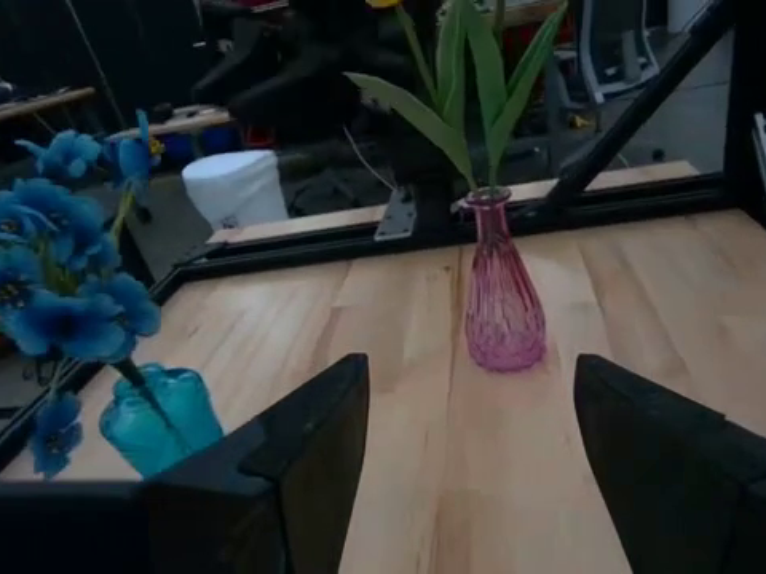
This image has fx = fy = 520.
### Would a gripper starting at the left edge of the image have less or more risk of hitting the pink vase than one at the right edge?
less

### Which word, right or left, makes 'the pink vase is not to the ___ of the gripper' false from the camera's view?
right

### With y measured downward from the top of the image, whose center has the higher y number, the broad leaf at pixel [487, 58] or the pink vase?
the pink vase

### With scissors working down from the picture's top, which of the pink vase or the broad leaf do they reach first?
the broad leaf

